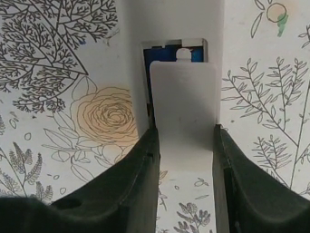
Operator: How far does the hand have to reach forward to get level with the blue battery at (x=163, y=54)? Tell me briefly.
Robot: Approximately 0.8 centimetres.
Operator: distance from fingertips to the white cover at (x=183, y=103)? Tell me briefly.
Robot: Around 1.8 centimetres, I'd say.
Operator: The blue battery at (x=163, y=54) sideways from the fingers: how far? Tell me briefly.
Robot: 0.8 centimetres left, more or less.
